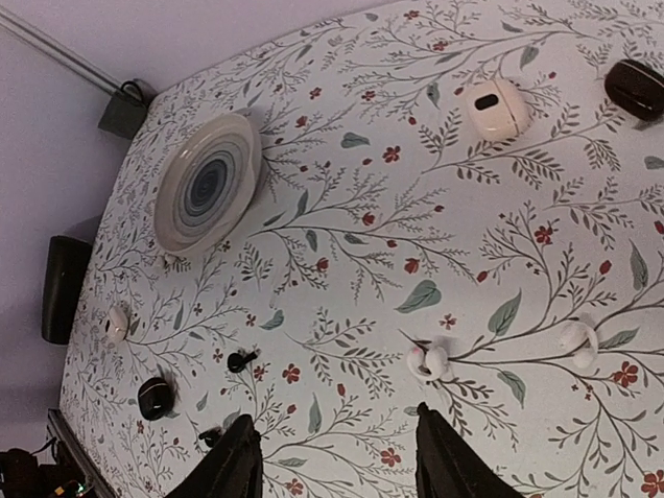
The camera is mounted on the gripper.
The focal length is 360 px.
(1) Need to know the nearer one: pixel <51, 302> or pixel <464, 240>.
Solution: pixel <464, 240>
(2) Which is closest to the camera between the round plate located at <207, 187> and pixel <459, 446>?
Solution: pixel <459, 446>
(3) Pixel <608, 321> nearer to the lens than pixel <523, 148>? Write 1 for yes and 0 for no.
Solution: 1
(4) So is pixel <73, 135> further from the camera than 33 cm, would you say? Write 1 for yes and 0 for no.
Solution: 1
